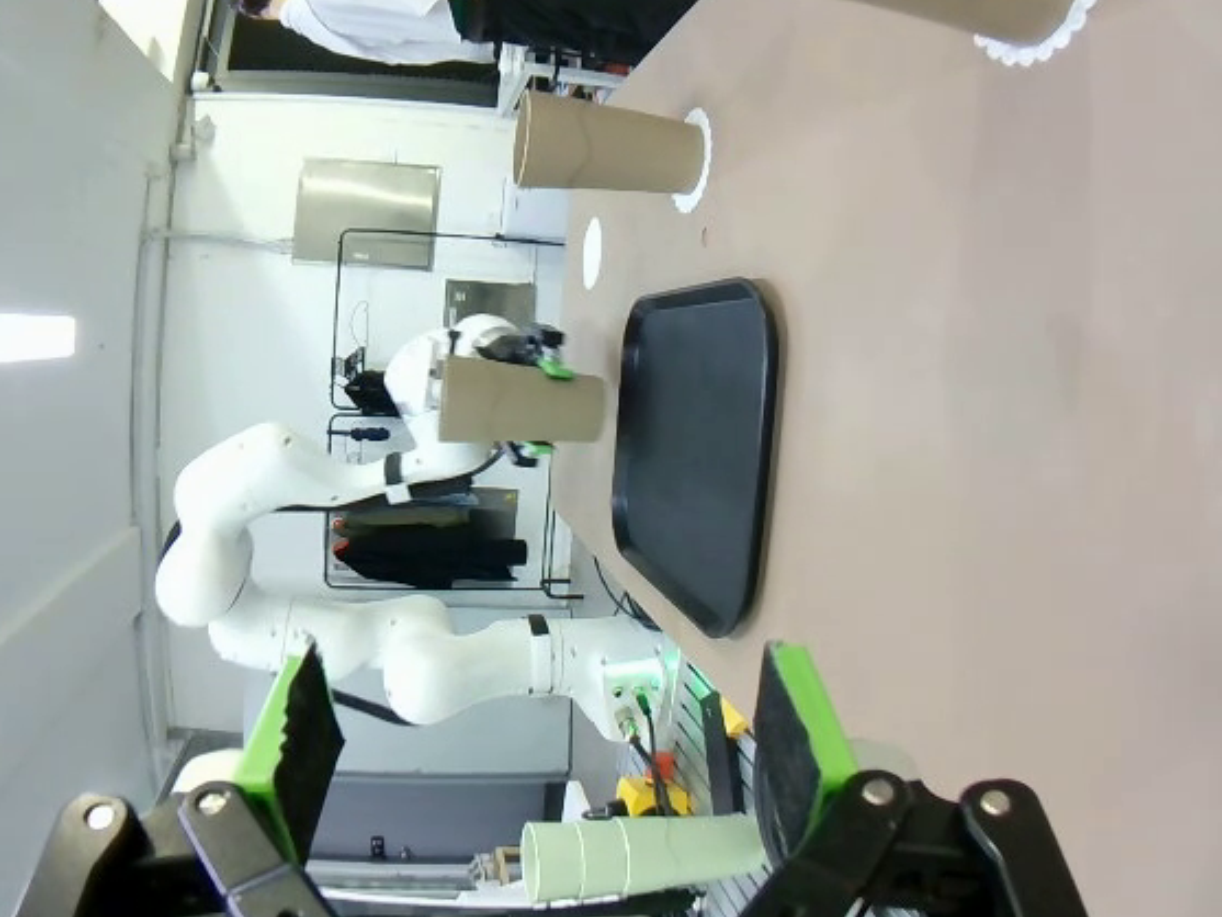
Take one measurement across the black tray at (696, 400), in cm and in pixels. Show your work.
Real size ≈ 26.1 cm
Edge pixels: (681, 608), (706, 287)
Size in pixels = sqrt((706 - 681)^2 + (608 - 287)^2) = 322 px
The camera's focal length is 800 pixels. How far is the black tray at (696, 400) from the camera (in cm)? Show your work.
Depth = focal length * real size / size in pixels = 800 * 26.1 / 322 = 64.8 cm
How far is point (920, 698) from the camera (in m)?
0.34
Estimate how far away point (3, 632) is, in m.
2.46
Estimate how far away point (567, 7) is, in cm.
221.9
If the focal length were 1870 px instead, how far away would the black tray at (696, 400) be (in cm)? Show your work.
Depth = focal length * real size / size in pixels = 1870 * 26.1 / 322 = 151.6 cm
